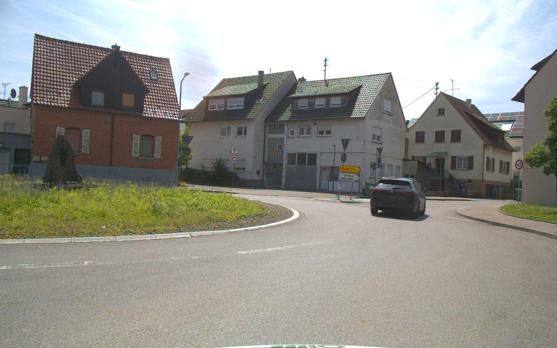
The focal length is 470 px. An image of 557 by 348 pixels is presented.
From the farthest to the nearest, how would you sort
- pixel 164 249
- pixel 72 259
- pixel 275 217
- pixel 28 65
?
pixel 28 65, pixel 275 217, pixel 164 249, pixel 72 259

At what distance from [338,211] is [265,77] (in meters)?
35.0

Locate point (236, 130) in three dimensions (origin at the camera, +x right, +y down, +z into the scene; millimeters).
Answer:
(-4524, -3759, 45909)

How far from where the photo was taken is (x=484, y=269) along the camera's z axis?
7.87m

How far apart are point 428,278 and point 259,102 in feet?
131

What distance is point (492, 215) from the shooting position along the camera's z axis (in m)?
19.9

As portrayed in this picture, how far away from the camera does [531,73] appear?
2823 cm

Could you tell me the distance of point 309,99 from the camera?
44410 millimetres

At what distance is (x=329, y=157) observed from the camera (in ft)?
138

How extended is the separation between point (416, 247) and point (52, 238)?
23.6ft

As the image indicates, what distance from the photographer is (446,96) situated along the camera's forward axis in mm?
50130

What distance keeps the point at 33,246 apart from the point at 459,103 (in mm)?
50363

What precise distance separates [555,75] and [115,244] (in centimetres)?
2741

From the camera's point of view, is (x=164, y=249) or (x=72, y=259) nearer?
(x=72, y=259)

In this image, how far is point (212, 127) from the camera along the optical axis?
156 ft

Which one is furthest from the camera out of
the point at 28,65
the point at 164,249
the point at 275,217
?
the point at 28,65

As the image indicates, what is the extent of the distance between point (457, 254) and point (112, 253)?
6505mm

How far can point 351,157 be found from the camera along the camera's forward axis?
4078 centimetres

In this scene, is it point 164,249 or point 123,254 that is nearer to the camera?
point 123,254

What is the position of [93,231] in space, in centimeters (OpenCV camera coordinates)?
(-377, 114, 930)

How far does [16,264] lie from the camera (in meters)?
6.84

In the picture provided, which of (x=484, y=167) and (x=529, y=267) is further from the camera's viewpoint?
(x=484, y=167)

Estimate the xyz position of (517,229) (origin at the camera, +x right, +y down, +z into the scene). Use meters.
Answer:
(7.81, 1.84, 15.56)
